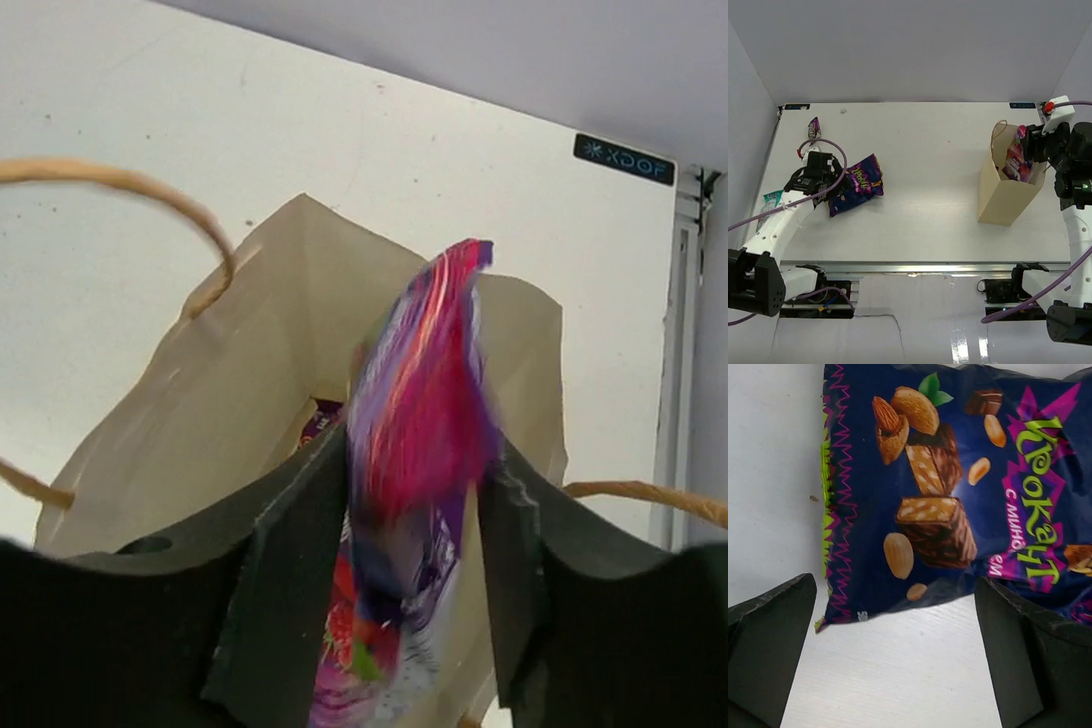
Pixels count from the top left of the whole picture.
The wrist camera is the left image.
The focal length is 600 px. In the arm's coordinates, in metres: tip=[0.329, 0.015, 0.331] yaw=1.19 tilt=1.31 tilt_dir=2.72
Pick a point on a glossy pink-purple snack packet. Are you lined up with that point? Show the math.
Glossy pink-purple snack packet: at (423, 381)
Spot straight below the gripper: (412, 438)
Gap right in the picture: about -0.001 m
Gap up in the picture: about 0.005 m
Picture right, in the arm's axes = (cos(yaw), sin(yaw)) = (cos(1.19), sin(1.19)) = (0.372, 0.928)
Picture up, in the arm's axes = (-sin(yaw), cos(yaw)) = (-0.928, 0.372)
Move = gap right * picture right + gap up * picture up = -0.001 * (0.372, 0.928) + 0.005 * (-0.928, 0.372) = (-0.005, 0.001) m
Goal = tip + move = (0.329, 0.015) + (-0.005, 0.001) = (0.324, 0.016) m
Distance to move = sqrt((-0.005)^2 + 0.001^2) = 0.005 m
Lined up (within 0.02 m)? 0.005 < 0.02, so yes
